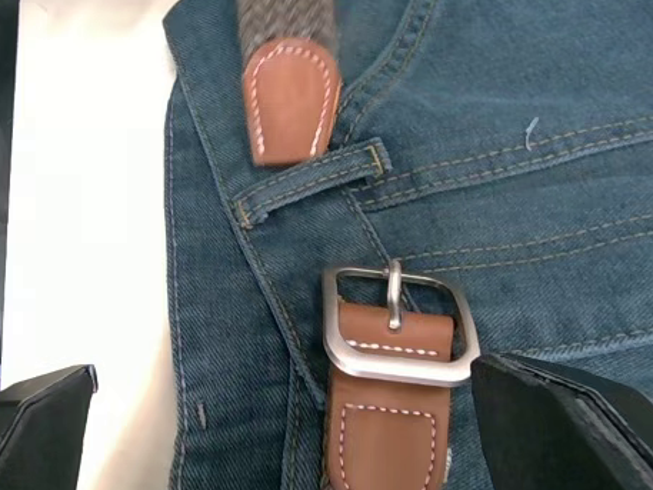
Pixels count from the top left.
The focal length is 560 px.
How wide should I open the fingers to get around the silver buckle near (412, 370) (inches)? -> 1.5in
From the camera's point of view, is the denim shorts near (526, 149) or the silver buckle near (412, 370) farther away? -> the denim shorts
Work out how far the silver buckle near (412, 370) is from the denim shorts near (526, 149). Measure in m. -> 0.087m
